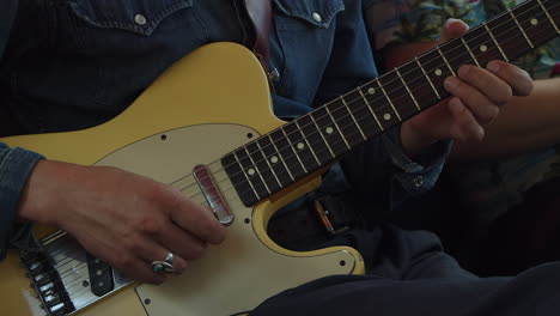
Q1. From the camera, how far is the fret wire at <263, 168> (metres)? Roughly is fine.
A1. 0.87 m.

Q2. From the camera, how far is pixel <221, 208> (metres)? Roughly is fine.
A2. 0.86 m.

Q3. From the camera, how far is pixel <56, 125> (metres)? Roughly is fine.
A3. 0.93 m.

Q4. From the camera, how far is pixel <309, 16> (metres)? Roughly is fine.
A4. 1.03 m.

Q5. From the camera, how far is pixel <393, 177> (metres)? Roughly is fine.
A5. 1.02 m.

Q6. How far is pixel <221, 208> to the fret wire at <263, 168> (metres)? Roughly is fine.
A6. 0.06 m.

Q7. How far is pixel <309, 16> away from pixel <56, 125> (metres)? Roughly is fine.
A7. 0.32 m.

